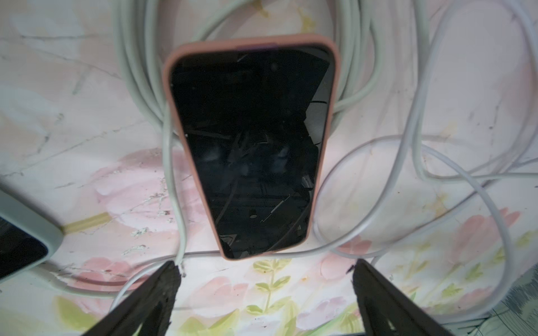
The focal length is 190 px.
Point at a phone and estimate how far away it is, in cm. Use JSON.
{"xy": [250, 144], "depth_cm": 9.5}
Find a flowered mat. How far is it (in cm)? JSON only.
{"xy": [290, 290], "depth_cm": 21.6}
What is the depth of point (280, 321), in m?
0.243
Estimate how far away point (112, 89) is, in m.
0.097
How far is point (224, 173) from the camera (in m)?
0.102
